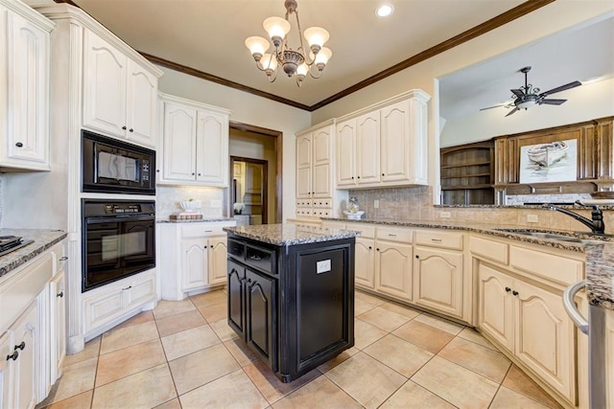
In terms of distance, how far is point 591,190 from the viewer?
3568 millimetres

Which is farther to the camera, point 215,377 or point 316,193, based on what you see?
point 316,193

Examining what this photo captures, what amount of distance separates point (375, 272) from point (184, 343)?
2058mm

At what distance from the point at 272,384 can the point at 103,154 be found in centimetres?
213

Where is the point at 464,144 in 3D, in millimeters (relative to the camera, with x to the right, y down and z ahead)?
(2883, -1104, 4570)

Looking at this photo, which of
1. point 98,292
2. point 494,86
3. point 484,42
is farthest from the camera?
point 494,86

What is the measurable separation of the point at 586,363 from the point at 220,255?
318cm

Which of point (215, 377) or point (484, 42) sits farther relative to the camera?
point (484, 42)

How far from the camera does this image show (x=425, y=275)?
99.2 inches

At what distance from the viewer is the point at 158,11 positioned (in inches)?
95.9

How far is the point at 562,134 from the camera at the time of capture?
3.71m

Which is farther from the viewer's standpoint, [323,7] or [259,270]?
[323,7]

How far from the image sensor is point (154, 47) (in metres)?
3.00

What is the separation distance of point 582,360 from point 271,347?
161cm

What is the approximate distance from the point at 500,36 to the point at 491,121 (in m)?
2.24

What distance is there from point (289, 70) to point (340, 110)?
245 centimetres

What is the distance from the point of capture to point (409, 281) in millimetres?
2643

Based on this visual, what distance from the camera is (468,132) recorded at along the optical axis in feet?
14.9

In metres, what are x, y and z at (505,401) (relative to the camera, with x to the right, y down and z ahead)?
(1.11, 1.11, 1.41)

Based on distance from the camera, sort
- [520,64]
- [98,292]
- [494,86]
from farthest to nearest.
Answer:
[494,86]
[520,64]
[98,292]

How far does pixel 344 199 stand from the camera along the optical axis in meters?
3.97

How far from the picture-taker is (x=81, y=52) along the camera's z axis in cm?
186

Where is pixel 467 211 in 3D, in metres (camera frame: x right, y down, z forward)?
(1.72, 0.07, 2.69)
